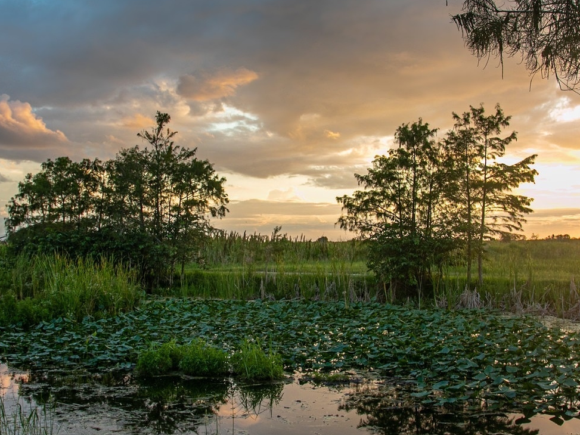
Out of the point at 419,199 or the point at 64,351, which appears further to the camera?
the point at 419,199

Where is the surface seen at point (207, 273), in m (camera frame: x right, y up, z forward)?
(-2.78, -1.89, 19.80)

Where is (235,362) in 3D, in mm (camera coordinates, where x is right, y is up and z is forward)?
(-766, -2028, 8186)

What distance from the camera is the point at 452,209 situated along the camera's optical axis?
15703 mm

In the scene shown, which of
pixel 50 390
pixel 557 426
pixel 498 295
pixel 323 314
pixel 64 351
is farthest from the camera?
pixel 498 295

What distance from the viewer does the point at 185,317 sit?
11573 millimetres

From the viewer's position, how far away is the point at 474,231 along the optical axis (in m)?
15.3

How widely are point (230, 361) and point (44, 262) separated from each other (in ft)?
28.3

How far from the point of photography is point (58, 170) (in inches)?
912

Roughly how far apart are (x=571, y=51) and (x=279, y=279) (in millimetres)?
13264

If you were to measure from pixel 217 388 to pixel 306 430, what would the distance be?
6.66 ft

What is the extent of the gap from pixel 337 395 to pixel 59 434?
3272 millimetres

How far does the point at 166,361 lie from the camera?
26.6 ft

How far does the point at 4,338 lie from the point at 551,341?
890cm

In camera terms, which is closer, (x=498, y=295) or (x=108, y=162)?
(x=498, y=295)

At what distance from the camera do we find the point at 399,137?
1618cm

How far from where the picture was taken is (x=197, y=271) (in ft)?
66.2

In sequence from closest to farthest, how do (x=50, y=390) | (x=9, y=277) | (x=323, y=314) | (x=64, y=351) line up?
1. (x=50, y=390)
2. (x=64, y=351)
3. (x=323, y=314)
4. (x=9, y=277)

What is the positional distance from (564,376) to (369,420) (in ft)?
8.35

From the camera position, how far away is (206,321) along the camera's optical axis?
11.1 metres

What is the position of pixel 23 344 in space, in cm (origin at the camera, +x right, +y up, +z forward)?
(-441, -211, 962)

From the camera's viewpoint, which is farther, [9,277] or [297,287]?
[9,277]

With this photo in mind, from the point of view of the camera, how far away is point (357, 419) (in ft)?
20.4
